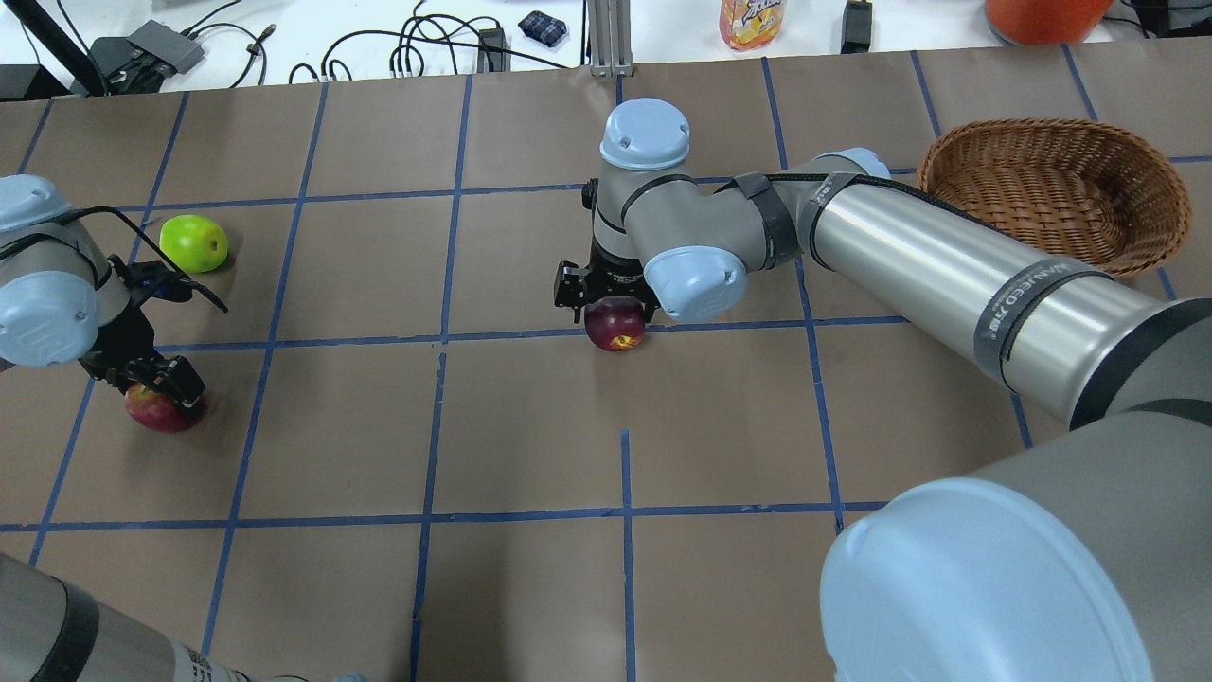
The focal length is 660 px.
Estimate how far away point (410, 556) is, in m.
0.778
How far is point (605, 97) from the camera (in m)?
1.050
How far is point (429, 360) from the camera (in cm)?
88.2
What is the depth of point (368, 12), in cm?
128.2
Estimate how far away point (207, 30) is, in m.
1.290
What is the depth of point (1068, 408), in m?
0.322
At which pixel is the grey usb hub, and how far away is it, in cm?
(178, 50), 122.6 cm
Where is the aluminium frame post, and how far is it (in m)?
(609, 21), 0.977 m
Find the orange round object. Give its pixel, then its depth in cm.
(1029, 22), 109.9 cm
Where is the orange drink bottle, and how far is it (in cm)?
(743, 25), 114.9 cm
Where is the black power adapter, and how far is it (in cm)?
(857, 18), 116.6 cm
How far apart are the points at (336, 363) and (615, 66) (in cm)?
61.9
